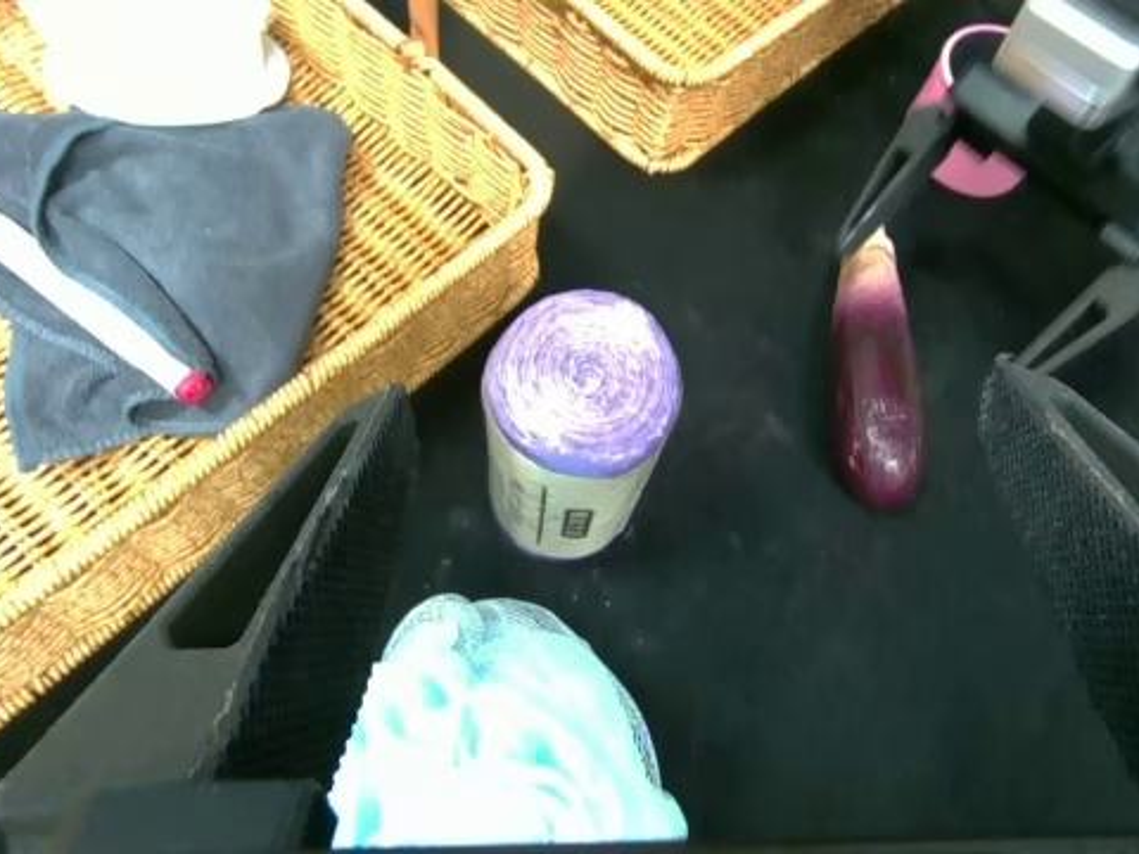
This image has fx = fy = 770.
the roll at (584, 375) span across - 58 mm
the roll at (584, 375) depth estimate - 240 mm
